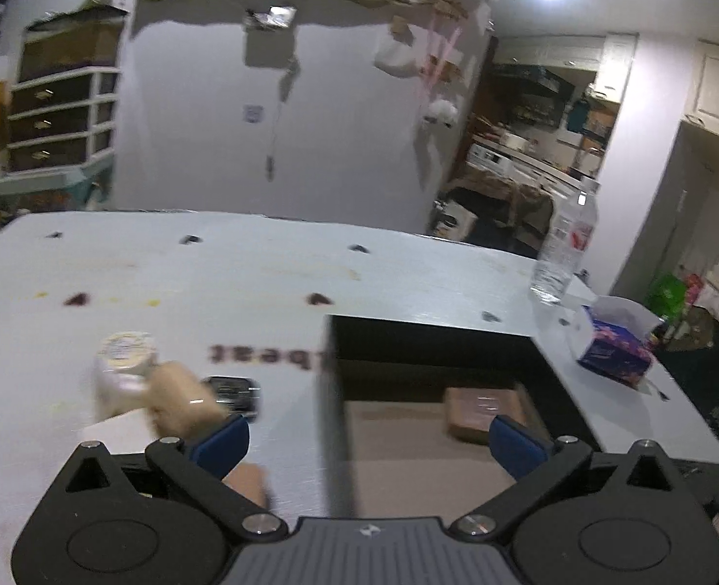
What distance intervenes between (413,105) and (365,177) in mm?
294

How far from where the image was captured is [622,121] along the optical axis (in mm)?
1426

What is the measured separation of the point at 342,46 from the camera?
92.4 cm

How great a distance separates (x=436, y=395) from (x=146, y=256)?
1.307 ft

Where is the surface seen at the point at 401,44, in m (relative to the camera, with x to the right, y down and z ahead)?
(0.121, -0.776, 0.936)

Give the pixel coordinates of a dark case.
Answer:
[233, 392]

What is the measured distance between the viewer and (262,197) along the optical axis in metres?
1.139

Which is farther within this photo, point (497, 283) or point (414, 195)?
point (414, 195)

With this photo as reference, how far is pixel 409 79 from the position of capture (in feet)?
3.300

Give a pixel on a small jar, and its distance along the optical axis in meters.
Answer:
(124, 363), 0.247 meters

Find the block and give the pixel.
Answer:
(487, 411)

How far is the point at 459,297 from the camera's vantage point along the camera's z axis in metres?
0.502

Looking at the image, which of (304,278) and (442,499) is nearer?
(442,499)

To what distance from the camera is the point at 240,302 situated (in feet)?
1.256

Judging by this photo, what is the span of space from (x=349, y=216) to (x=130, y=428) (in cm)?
110.0

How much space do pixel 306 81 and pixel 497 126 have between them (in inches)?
103.18

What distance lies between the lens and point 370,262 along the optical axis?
53.1 centimetres

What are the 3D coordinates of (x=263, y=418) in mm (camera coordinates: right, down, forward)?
(-75, 95, 261)

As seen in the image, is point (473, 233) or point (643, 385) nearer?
point (643, 385)

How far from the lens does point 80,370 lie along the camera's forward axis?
0.807ft
